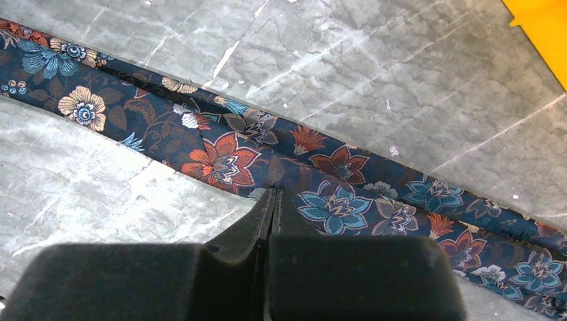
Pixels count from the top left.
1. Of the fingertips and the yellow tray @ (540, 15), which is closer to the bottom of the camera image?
the fingertips
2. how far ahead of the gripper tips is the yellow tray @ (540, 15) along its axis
7.7 cm
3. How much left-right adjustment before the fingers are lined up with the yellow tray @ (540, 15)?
right: 14.0 cm
